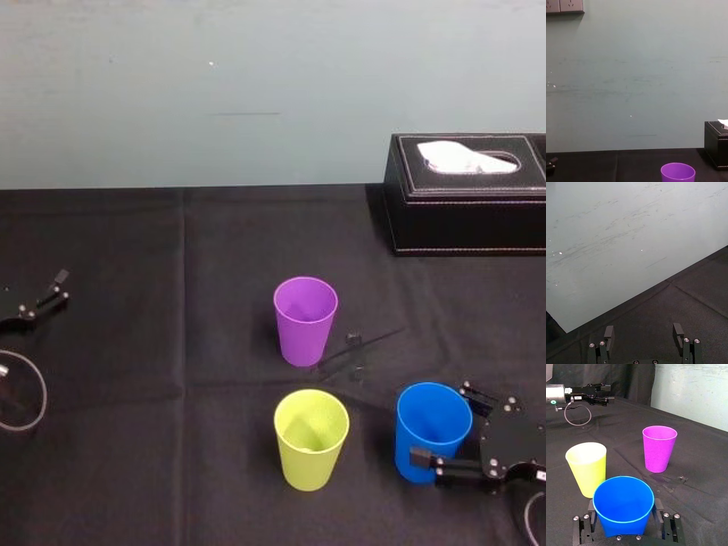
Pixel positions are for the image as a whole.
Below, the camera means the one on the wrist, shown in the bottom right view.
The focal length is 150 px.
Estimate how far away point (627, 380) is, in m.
0.91
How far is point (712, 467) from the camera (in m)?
0.31
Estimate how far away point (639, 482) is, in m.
0.17
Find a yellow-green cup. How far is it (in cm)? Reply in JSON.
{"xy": [587, 466], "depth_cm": 21.1}
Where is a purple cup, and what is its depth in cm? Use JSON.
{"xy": [660, 448], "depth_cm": 26.6}
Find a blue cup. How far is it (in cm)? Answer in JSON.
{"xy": [623, 506], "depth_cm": 18.9}
